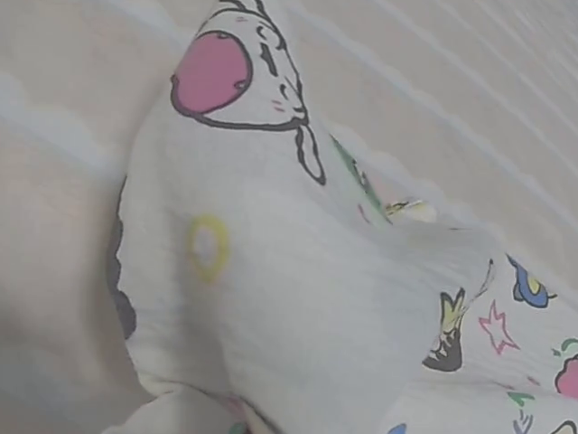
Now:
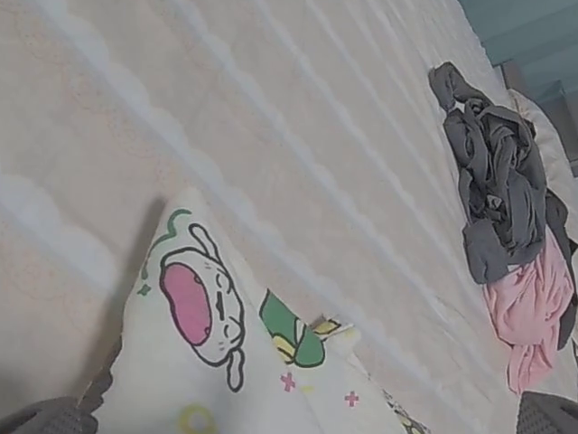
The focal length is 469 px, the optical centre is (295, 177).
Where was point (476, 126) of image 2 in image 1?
out of view
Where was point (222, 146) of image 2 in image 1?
out of view
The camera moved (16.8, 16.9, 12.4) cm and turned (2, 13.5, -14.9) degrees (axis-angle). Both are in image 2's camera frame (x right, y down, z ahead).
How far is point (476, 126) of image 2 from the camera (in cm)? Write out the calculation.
Match in image 1: out of view, so can't triangulate
Depth by eye ≈ 61.5 cm
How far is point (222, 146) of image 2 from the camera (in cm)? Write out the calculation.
Match in image 1: out of view, so can't triangulate
Depth by eye ≈ 25.1 cm
